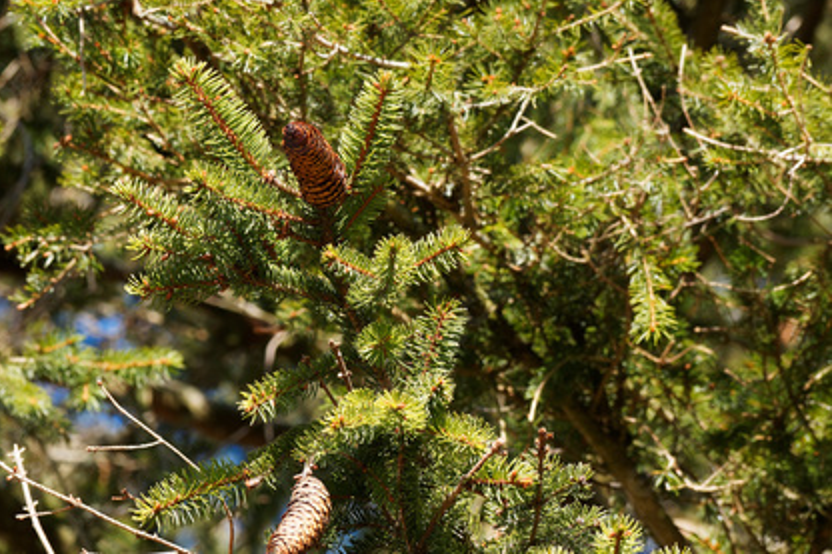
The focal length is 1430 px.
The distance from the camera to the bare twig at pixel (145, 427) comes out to 111 cm.
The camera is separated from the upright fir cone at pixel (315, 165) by 111 cm.
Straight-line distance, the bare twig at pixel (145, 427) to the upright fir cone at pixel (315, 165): 24 cm.
